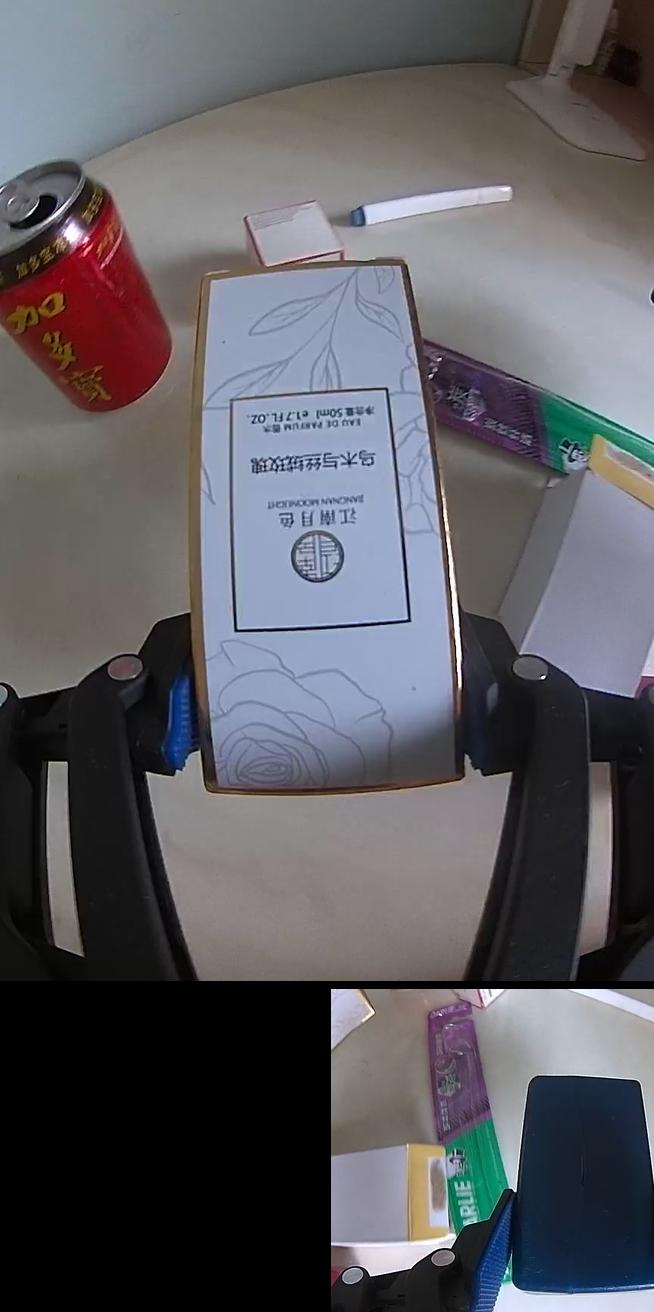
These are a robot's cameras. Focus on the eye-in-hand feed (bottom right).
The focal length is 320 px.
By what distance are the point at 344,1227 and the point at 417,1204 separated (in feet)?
0.18

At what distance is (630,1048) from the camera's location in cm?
21.8

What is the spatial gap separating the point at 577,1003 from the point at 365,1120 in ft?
0.67

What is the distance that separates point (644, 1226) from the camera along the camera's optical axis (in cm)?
9.8

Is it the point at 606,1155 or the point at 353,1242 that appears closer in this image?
the point at 606,1155

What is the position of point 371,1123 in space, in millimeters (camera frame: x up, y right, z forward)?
(19, -101, 249)

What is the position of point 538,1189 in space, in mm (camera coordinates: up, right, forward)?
(-14, 16, 114)

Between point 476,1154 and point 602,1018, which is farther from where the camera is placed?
point 602,1018

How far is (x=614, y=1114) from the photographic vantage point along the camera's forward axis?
11.8 centimetres

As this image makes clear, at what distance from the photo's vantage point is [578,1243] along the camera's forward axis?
10.2 centimetres

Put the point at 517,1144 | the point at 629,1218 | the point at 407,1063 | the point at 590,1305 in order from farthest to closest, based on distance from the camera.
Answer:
1. the point at 407,1063
2. the point at 517,1144
3. the point at 590,1305
4. the point at 629,1218

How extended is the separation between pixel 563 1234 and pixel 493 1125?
124mm

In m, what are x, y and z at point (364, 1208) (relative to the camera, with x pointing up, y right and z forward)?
(-0.036, -0.080, 0.184)

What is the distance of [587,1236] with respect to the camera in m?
0.10

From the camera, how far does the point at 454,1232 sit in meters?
0.20

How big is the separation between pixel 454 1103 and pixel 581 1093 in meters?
0.12

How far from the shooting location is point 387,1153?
0.634 feet

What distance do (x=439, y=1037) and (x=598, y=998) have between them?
14.0 centimetres

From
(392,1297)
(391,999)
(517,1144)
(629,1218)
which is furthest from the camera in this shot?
(391,999)

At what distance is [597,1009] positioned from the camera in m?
0.24

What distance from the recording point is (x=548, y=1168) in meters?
0.12

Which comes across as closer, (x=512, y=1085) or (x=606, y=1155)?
(x=606, y=1155)

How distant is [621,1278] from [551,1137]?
0.191 ft
